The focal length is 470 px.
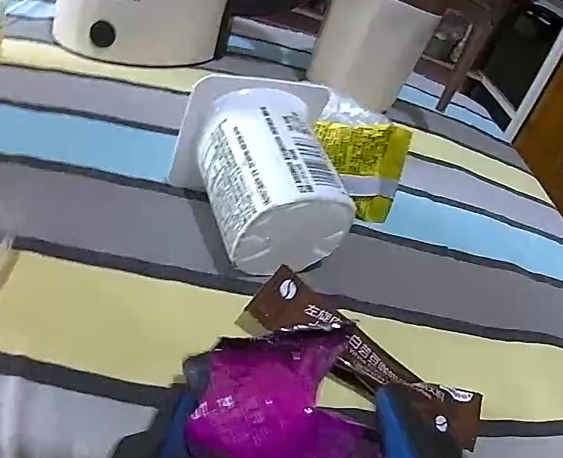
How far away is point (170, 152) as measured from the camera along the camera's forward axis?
0.763 feet

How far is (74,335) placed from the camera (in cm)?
13.8

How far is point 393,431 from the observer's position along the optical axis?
0.323 ft

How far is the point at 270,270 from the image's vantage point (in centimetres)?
18.3

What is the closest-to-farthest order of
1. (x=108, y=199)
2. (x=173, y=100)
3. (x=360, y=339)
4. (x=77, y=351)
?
(x=77, y=351) < (x=360, y=339) < (x=108, y=199) < (x=173, y=100)

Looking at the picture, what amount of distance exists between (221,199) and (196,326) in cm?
4.8

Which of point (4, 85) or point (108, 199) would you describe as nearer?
point (108, 199)

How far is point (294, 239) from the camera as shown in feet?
0.557

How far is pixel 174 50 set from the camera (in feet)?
1.020

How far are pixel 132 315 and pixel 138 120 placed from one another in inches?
5.31

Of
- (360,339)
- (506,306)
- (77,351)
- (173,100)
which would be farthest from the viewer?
(173,100)

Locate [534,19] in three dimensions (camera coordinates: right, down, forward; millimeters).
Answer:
(764, -662, 1169)

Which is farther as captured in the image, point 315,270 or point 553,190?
point 553,190

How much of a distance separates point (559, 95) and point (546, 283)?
1086 millimetres

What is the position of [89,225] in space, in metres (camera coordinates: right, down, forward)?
(-0.078, -0.002, 0.177)

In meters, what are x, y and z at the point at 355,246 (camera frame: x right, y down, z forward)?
(0.035, 0.008, 0.217)

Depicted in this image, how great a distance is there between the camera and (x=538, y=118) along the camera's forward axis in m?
1.121

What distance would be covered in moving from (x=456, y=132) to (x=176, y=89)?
24.8 cm

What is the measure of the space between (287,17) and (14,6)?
3.069 feet

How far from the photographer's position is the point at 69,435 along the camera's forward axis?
0.113 meters

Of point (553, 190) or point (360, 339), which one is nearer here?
point (360, 339)

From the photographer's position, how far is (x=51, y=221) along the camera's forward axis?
0.172m

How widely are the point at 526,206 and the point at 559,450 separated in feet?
0.707
